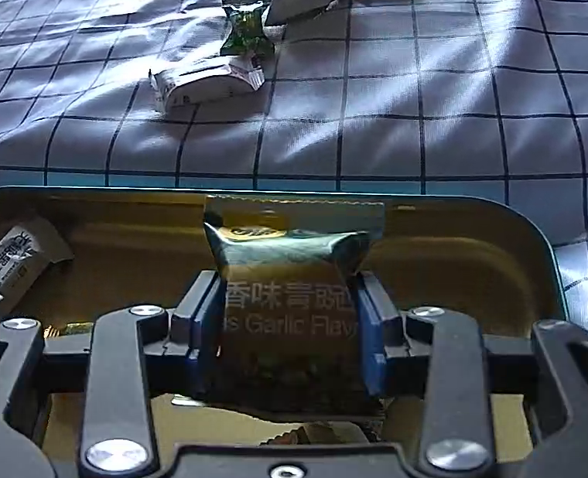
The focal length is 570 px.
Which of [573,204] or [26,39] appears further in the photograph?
[26,39]

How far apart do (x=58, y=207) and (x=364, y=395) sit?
230 mm

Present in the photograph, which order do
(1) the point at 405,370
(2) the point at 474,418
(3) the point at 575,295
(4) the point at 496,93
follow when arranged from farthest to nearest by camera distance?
1. (4) the point at 496,93
2. (3) the point at 575,295
3. (1) the point at 405,370
4. (2) the point at 474,418

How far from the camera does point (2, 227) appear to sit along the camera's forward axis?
0.989ft

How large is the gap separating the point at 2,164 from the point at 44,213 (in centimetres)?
4.8

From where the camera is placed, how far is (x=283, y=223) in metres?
0.15

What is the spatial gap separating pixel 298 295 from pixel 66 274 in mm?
197

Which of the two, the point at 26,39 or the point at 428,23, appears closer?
the point at 428,23

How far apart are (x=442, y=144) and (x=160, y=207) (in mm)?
144

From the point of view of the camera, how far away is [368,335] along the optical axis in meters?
0.11

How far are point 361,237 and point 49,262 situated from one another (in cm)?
20.4

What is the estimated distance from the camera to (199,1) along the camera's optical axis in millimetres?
386

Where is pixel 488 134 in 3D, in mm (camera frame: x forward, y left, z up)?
(277, -98, 51)

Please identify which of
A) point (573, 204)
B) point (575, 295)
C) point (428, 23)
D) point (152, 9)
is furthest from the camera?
point (152, 9)

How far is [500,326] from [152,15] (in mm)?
318

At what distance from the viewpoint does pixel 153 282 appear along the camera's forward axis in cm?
27.8

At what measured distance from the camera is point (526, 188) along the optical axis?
0.867 feet

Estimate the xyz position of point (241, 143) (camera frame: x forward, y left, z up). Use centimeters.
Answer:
(29.6, 2.7, 4.9)

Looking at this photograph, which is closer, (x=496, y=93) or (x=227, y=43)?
(x=496, y=93)

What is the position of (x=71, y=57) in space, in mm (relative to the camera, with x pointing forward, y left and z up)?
(377, 160, 125)

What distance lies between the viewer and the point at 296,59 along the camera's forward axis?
1.085ft

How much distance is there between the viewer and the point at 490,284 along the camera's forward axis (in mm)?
250

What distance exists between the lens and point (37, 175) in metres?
0.31
